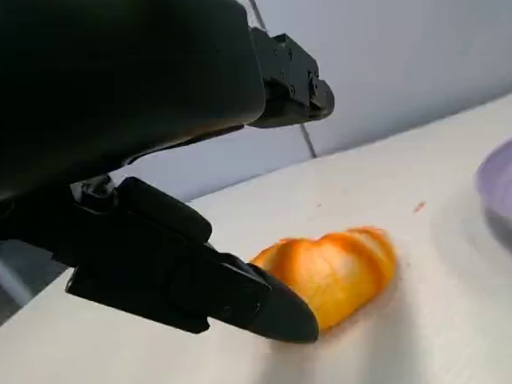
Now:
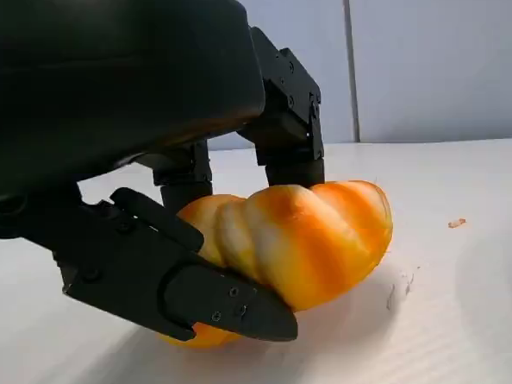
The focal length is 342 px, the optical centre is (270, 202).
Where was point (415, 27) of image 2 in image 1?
[335, 58]
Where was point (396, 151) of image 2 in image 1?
[351, 157]
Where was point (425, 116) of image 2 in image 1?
[363, 122]
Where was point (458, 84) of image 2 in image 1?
[381, 92]
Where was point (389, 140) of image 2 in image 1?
[340, 148]
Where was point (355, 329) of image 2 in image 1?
[386, 303]
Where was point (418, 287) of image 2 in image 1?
[413, 262]
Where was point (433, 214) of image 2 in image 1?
[400, 205]
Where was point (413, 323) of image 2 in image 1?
[420, 286]
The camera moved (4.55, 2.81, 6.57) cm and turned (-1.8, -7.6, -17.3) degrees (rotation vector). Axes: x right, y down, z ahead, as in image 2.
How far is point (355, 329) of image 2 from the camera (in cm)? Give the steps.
In image 1: (386, 303)
Lens distortion: small
Without the rotation = (386, 303) rotated by (1.8, 7.6, 17.3) degrees = (401, 334)
Shift in x = 401 − 355 = 46 px
Pixels from centre = 401 − 270 = 131 px
Depth = (focal length × move right − pixels from centre × move ahead) ÷ shift = (342 × 4.55 − 131 × 6.57) ÷ 46 = (1556.1 − 860.67) ÷ 46 = 695.43 ÷ 46 = 15.1 cm
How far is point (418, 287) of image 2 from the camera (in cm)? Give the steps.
In image 1: (413, 262)
Lens distortion: small
Without the rotation = (413, 262) rotated by (1.8, 7.6, 17.3) degrees = (443, 304)
Shift in x = 443 − 418 = 25 px
Pixels from centre = 443 − 270 = 173 px
Depth = (focal length × move right − pixels from centre × move ahead) ÷ shift = (342 × 4.55 − 173 × 6.57) ÷ 25 = (1556.1 − 1136.61) ÷ 25 = 419.49 ÷ 25 = 16.8 cm
